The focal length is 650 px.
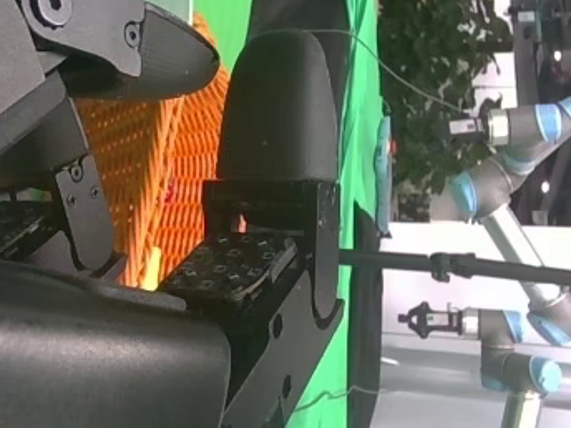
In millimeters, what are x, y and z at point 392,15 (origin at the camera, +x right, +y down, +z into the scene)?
(739, -1381, 4479)

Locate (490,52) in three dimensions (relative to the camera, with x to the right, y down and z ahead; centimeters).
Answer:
(142.4, -113.4, 455.1)

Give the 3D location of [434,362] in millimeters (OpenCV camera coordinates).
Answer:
(387, 388, 1746)

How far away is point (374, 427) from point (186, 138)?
1.67 meters

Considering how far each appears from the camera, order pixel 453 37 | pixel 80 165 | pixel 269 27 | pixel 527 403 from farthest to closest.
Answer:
pixel 453 37 → pixel 527 403 → pixel 269 27 → pixel 80 165

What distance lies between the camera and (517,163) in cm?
146.5

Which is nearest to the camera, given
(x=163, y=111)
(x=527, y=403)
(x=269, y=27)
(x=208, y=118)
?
(x=163, y=111)

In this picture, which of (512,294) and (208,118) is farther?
(512,294)

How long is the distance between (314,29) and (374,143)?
55.5cm

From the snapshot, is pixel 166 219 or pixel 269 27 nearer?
pixel 166 219

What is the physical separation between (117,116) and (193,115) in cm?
10.2

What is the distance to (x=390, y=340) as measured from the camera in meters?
1.72

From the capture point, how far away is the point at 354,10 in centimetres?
120.8

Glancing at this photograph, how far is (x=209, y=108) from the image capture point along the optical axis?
487mm

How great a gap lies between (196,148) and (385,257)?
0.49m

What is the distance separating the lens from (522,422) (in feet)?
4.60

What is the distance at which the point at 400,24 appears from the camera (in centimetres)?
447.5

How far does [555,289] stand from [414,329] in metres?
0.42

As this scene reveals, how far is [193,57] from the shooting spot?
0.506 feet

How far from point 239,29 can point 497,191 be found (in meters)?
1.09

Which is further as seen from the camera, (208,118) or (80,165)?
(208,118)

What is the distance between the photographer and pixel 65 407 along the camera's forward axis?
81 mm

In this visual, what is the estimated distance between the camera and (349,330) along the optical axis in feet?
3.88
